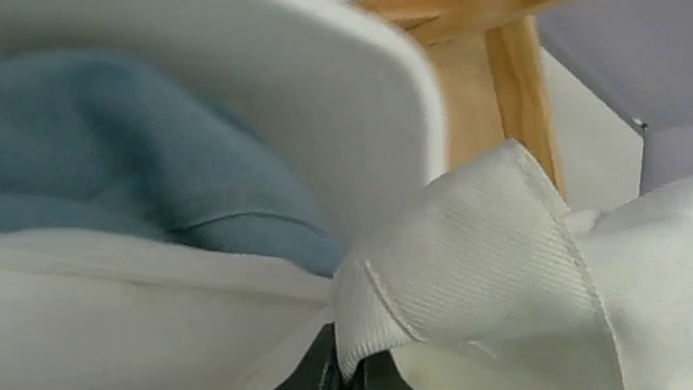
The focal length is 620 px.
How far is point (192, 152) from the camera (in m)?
0.239
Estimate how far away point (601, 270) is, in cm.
11.5
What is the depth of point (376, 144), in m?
0.304
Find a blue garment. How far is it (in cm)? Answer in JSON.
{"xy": [56, 138], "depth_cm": 22.9}
